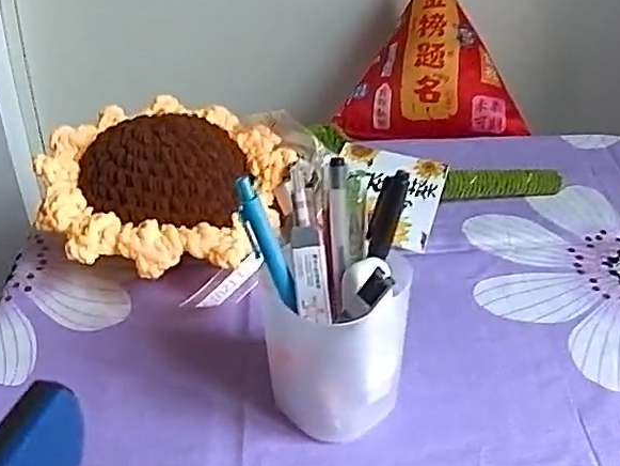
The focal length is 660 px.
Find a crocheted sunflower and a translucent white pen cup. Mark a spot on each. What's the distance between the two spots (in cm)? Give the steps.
Crocheted sunflower: at (144, 189), depth ~ 43.6 cm
Translucent white pen cup: at (334, 372), depth ~ 31.1 cm
Difference in the image plane ~ 16.5 cm
Depth difference = 43.6 - 31.1 = 12.5 cm
Distance = sqrt(difference in the image plane**2 + depth difference**2) = sqrt(16.5**2 + 12.5**2) = 20.7 cm
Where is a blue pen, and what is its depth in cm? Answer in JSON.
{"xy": [251, 208], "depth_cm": 31.1}
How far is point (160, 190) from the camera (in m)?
0.438
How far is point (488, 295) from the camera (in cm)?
45.2
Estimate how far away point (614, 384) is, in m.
0.381
